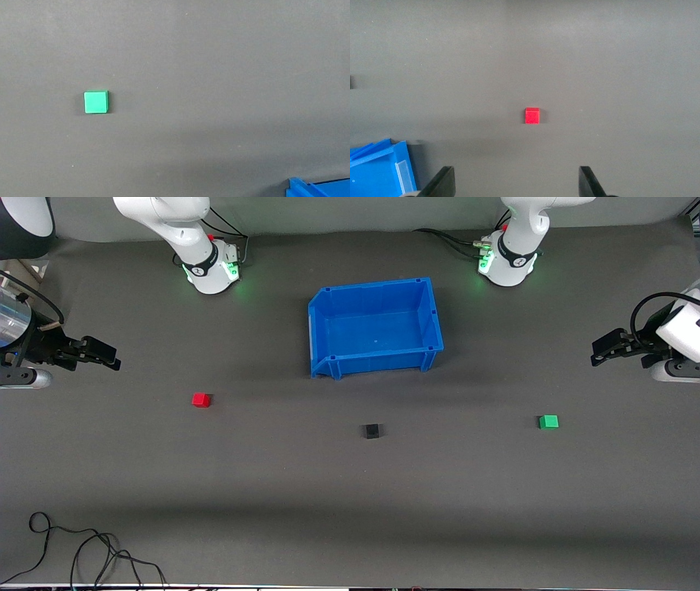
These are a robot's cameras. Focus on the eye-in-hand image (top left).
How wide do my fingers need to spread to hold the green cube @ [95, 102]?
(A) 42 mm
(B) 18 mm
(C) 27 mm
A
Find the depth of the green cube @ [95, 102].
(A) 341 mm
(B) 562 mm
B
